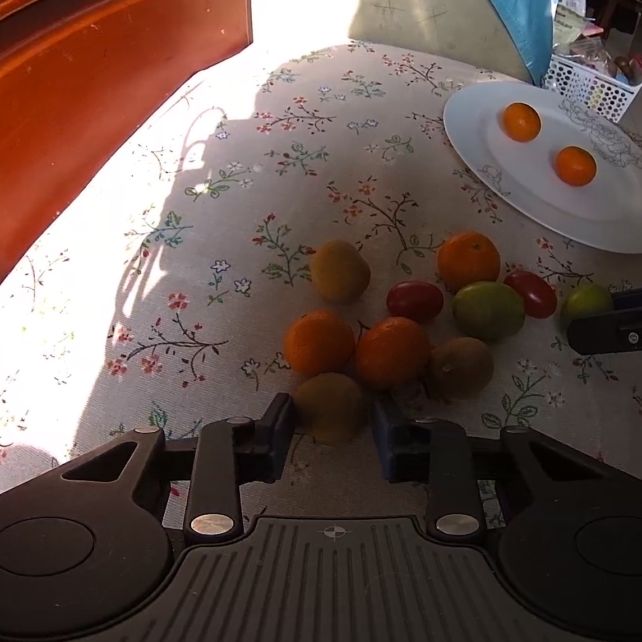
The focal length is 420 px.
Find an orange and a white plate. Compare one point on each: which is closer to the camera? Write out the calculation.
Orange: at (392, 353), depth ≈ 16.2 cm
White plate: at (623, 211), depth ≈ 25.5 cm
Depths: 16.2 < 25.5
Closer: orange
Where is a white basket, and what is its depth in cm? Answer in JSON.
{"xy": [604, 95], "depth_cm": 96.8}
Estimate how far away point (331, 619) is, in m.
0.040
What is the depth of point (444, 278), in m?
0.209
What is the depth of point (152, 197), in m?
0.248
